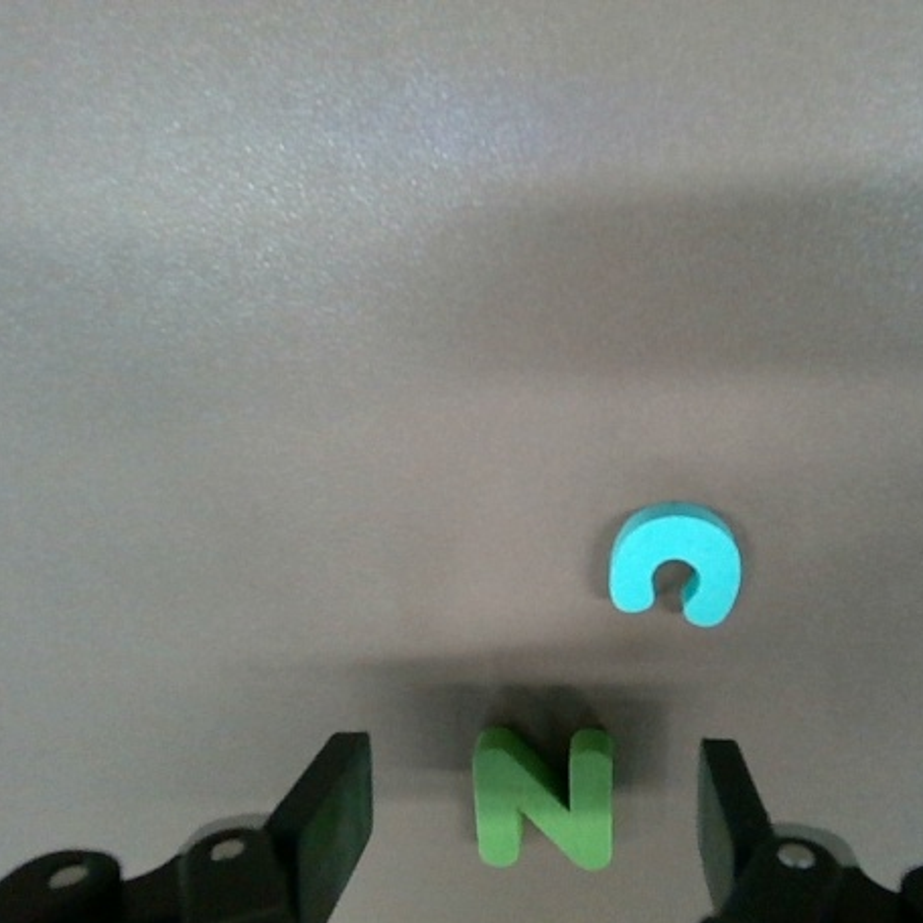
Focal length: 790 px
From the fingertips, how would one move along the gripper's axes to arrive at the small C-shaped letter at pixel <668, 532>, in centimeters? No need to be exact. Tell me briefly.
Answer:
Roughly 3 cm right, 6 cm up and 1 cm back.
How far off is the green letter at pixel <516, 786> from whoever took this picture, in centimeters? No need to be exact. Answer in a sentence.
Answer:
It's about 17 cm away.
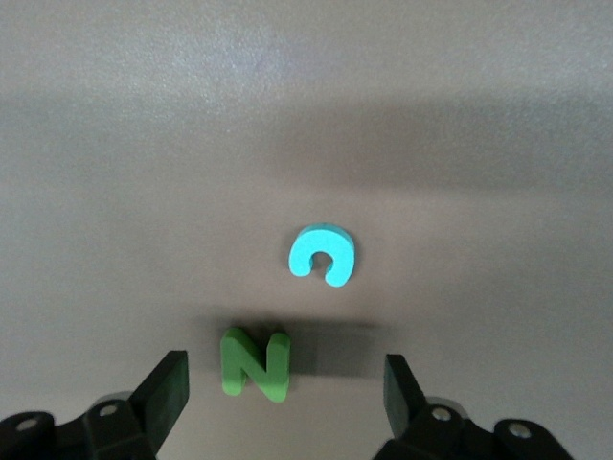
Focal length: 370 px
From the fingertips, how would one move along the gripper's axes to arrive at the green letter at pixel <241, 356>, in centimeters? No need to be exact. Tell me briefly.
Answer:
Roughly 2 cm left, 1 cm up and 0 cm back.
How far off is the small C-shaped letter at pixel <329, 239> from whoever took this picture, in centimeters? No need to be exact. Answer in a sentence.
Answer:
It's about 14 cm away.
